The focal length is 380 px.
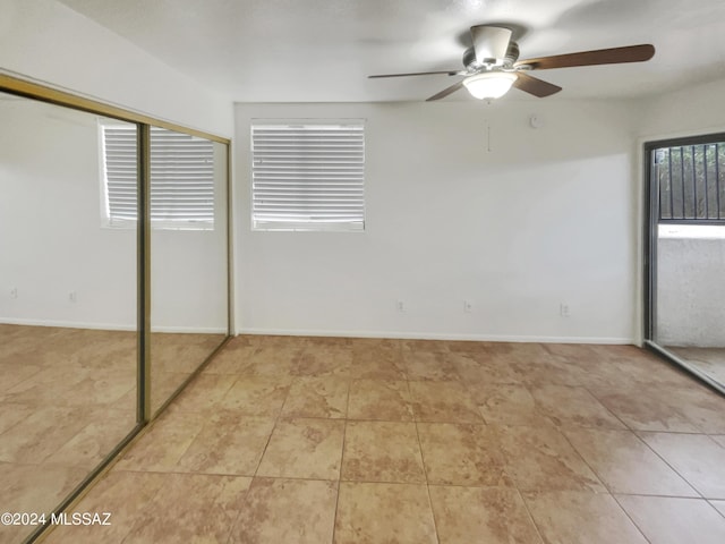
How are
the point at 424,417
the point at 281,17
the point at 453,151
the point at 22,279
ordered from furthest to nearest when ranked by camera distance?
the point at 453,151, the point at 424,417, the point at 281,17, the point at 22,279

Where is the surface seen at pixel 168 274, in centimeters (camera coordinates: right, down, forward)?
(-146, 2, 282)

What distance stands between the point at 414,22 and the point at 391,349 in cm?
280

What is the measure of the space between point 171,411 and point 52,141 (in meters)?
1.85

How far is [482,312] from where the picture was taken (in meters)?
4.05

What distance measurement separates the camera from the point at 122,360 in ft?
7.89

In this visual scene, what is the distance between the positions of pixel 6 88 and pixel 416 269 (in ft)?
10.8

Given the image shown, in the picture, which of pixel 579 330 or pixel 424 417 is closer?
pixel 424 417

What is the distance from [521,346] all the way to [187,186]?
3.55 meters

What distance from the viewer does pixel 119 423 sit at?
236cm

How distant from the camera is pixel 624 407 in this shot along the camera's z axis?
2.78 metres

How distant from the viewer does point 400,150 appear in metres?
3.90

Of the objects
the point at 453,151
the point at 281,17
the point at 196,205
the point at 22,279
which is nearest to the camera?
the point at 22,279

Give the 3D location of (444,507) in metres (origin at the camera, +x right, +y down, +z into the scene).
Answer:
(0.41, 1.16, 1.86)

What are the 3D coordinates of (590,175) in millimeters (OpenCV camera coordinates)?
(2309, -980, 3809)

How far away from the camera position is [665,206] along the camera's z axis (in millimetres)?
3650

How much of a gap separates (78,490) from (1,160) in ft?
5.31

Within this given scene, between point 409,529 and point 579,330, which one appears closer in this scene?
point 409,529

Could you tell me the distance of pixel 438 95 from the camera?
259cm

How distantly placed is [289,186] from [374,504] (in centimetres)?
310

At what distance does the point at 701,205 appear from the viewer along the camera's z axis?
3352mm

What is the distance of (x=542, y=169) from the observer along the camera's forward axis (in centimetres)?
384

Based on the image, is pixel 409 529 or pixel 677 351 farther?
pixel 677 351
